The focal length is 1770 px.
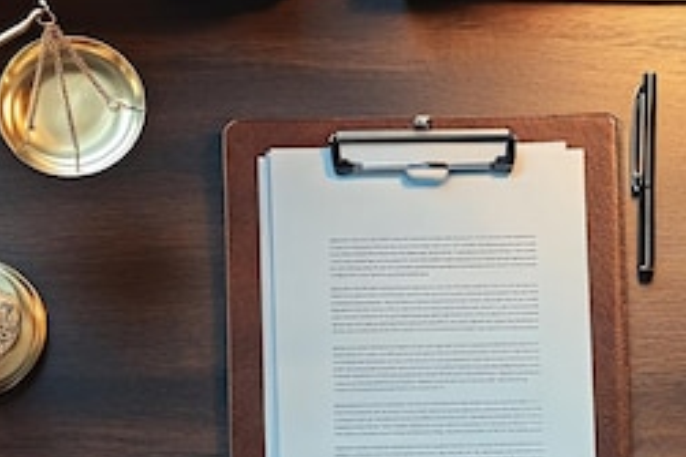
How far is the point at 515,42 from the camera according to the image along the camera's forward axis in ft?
3.76

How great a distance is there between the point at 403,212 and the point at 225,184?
0.11m

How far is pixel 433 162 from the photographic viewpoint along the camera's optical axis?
1.11 metres

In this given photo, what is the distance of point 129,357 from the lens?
1096mm

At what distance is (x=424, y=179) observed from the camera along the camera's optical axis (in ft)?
3.64

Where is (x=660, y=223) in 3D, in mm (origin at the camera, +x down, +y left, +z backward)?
(-3, -201, -1123)

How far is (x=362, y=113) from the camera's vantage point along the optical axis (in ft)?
3.71

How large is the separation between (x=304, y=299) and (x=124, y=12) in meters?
0.22

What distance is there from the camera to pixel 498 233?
1106 millimetres

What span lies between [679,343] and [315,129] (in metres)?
0.26

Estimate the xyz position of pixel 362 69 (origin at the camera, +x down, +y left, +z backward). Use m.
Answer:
(-0.10, -0.01, -1.14)

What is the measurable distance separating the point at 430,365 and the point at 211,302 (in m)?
0.14

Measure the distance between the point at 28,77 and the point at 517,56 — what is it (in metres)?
0.32

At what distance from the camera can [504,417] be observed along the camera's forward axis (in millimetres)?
1081

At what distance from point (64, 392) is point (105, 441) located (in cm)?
4

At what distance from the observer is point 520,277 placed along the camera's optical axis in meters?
1.10

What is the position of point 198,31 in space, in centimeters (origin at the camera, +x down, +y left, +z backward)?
(-13, 9, -114)

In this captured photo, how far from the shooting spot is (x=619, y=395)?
109 centimetres
